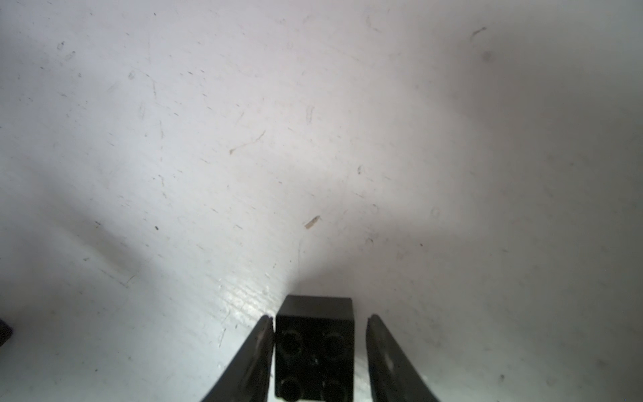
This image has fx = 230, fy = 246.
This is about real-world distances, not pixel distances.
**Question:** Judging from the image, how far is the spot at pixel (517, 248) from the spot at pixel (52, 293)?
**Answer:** 227 mm

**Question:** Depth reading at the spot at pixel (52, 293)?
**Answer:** 116 mm

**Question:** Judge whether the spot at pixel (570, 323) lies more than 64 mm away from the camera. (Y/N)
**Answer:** Y

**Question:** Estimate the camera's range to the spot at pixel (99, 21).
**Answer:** 114 mm

